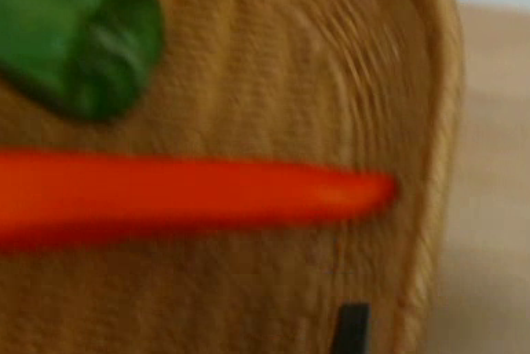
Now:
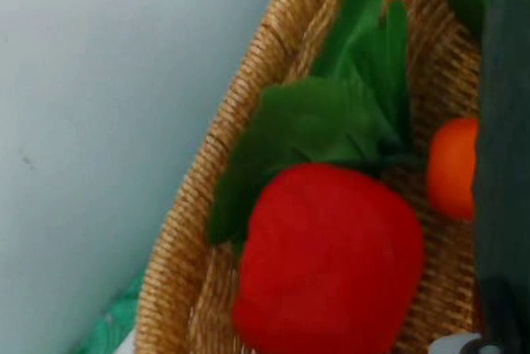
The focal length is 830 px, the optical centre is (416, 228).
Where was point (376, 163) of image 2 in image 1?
out of view
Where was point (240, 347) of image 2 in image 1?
out of view
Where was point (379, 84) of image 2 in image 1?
out of view
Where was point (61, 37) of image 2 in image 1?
out of view
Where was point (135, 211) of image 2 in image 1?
out of view
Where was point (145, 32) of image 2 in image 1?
out of view
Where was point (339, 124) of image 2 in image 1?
out of view
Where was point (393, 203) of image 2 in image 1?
out of view
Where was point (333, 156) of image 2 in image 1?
out of view
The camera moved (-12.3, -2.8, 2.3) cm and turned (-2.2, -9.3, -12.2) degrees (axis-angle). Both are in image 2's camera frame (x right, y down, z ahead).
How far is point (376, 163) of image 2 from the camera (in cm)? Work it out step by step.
In image 1: out of view, so can't triangulate
Depth by eye ≈ 33.9 cm
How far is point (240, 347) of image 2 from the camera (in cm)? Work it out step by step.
In image 1: out of view, so can't triangulate
Depth by eye ≈ 33.0 cm
